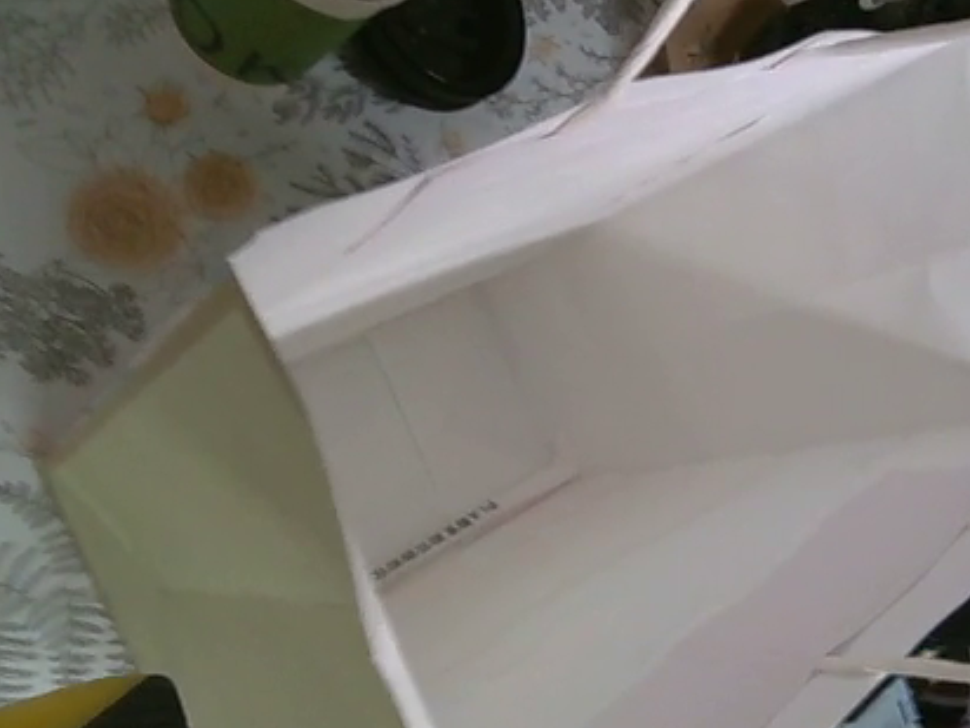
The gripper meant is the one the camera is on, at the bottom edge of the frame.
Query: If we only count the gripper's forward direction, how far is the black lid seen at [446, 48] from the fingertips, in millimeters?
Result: About 399 mm along the axis.
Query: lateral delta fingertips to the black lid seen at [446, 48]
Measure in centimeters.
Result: 6.9 cm to the left.
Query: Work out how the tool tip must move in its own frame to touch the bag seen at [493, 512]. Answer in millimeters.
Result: It's 45 mm to the left, 175 mm down and 294 mm forward in the gripper's frame.
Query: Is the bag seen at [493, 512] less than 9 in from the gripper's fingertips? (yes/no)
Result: No
